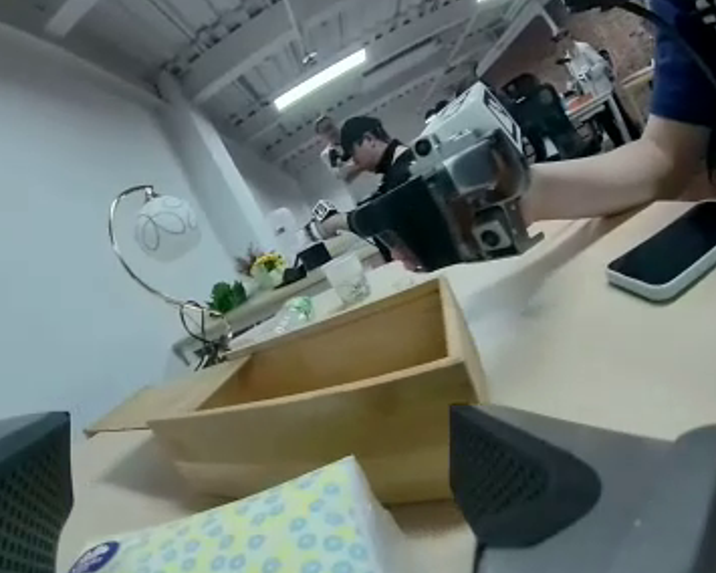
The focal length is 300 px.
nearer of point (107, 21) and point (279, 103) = point (107, 21)
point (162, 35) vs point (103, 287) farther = point (162, 35)
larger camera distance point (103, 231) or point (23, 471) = point (103, 231)
